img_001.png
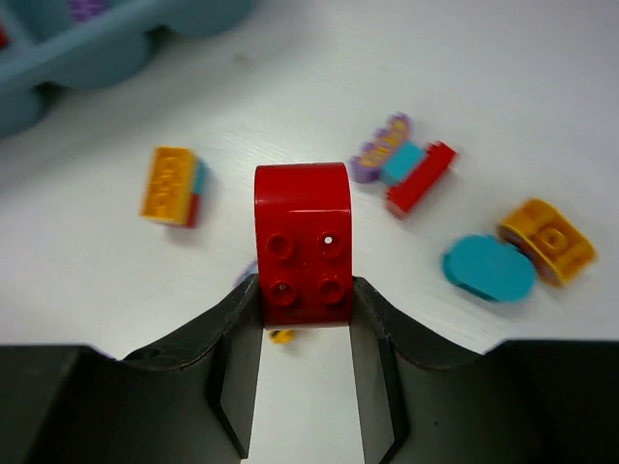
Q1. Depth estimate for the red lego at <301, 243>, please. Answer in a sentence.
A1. The distance between the camera and the red lego at <301, 243> comes out to 12.4 cm.

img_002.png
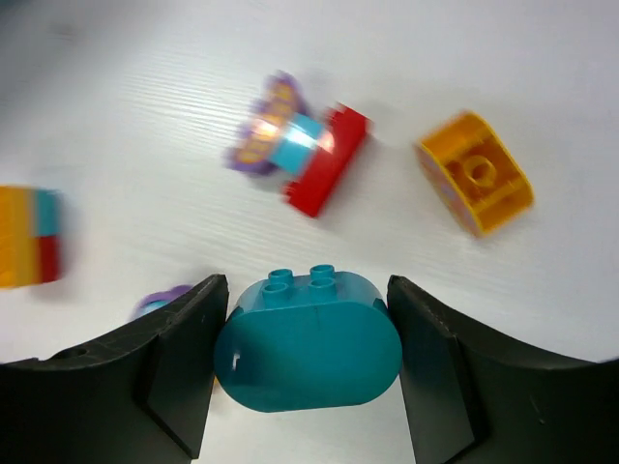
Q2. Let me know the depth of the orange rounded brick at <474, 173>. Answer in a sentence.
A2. Looking through the camera, the orange rounded brick at <474, 173> is about 19.5 cm away.

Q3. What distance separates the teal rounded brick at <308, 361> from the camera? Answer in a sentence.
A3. The teal rounded brick at <308, 361> lies at roughly 11.4 cm from the camera.

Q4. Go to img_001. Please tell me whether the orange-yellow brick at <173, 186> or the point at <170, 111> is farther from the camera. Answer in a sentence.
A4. Comparing the point at <170, 111> and the orange-yellow brick at <173, 186>, the more distant object is the point at <170, 111>.

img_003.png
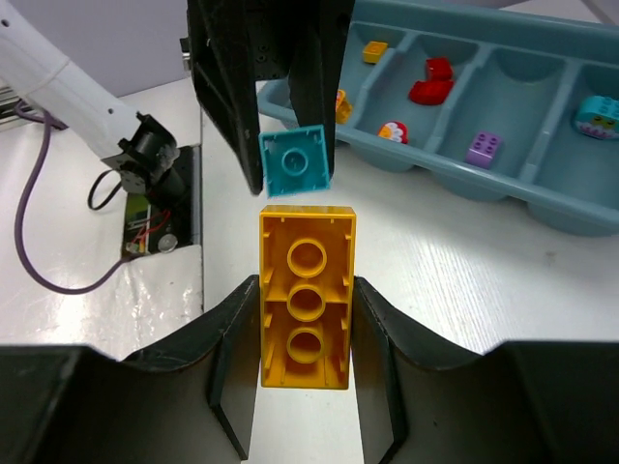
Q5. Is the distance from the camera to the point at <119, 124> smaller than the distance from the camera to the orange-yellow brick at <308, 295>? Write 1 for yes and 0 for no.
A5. 0

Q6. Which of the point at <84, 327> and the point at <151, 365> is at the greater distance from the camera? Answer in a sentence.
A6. Comparing the point at <84, 327> with the point at <151, 365>, the object at greater depth is the point at <84, 327>.

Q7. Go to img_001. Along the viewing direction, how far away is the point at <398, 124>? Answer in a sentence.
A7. The distance from the camera to the point at <398, 124> is 30.4 cm.

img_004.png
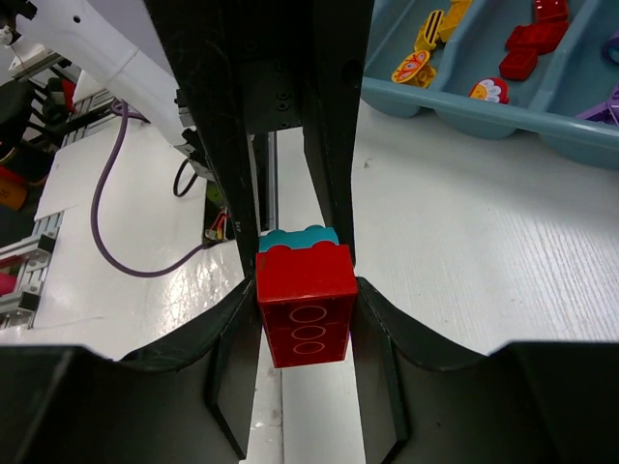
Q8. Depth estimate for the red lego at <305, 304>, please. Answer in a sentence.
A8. The photo places the red lego at <305, 304> at a depth of 12.1 cm.

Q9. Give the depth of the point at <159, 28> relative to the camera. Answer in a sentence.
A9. The z-distance from the camera to the point at <159, 28> is 10.9 cm.

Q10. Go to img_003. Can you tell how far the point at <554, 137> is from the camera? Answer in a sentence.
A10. The distance from the camera to the point at <554, 137> is 51.0 cm.

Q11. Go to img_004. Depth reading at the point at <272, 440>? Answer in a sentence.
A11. The estimated depth of the point at <272, 440> from the camera is 41.4 cm.

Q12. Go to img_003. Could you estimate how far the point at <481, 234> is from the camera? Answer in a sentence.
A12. The camera is separated from the point at <481, 234> by 48.2 cm.

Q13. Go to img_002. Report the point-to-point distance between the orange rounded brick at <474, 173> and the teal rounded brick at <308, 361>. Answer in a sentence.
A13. A string stretched from the orange rounded brick at <474, 173> to the teal rounded brick at <308, 361> would measure 13.6 cm.

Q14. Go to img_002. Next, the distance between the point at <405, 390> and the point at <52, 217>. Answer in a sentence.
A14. A string stretched from the point at <405, 390> to the point at <52, 217> would measure 25.4 cm.

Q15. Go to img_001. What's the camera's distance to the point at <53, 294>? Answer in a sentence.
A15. The camera is separated from the point at <53, 294> by 35.3 cm.

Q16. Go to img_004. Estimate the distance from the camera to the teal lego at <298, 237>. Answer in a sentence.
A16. From where the picture was taken, the teal lego at <298, 237> is about 14.6 cm away.

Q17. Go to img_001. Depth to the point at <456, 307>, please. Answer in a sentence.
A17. The distance between the camera and the point at <456, 307> comes out to 30.1 cm.

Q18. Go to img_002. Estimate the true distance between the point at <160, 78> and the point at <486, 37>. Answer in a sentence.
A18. As the crow flies, the point at <160, 78> to the point at <486, 37> is 21.1 cm.

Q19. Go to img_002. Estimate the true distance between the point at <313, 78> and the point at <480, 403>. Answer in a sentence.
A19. Taking depth into account, the point at <313, 78> and the point at <480, 403> are 21.9 cm apart.

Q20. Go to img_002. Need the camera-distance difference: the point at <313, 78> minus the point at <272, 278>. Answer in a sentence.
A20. The point at <313, 78> is farther from the camera than the point at <272, 278> by 11.3 cm.

